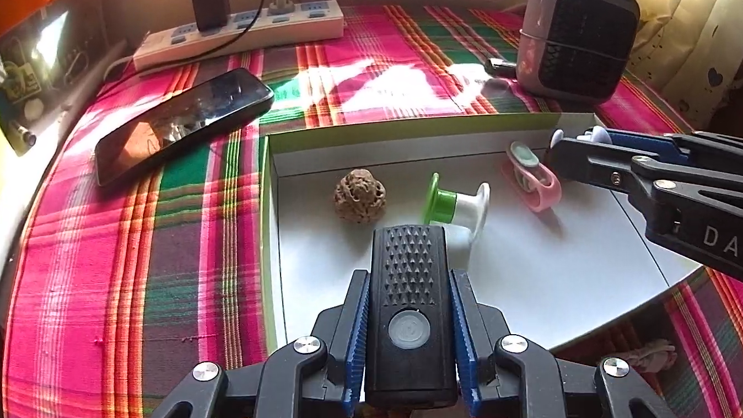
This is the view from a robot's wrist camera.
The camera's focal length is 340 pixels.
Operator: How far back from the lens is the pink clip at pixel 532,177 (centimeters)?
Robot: Its depth is about 20.1 cm.
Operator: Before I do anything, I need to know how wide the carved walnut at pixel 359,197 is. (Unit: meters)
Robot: Best guess: 0.027 m.
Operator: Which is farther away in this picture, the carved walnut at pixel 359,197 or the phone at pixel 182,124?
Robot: The phone lies farther out.
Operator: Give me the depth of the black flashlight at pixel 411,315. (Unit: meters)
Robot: Around 0.101 m.
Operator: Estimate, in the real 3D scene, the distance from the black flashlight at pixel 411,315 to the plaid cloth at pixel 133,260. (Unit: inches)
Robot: 6.9 in or so.
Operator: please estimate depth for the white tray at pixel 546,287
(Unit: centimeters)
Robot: It's 17.5 cm away.
